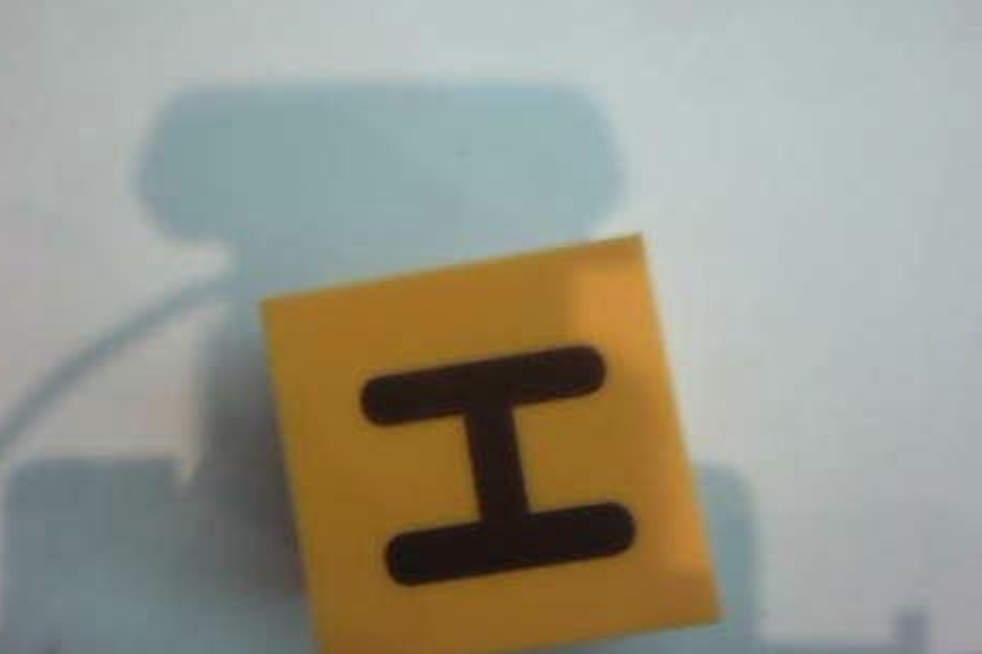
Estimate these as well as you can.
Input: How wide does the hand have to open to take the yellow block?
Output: It measures about 0.049 m.
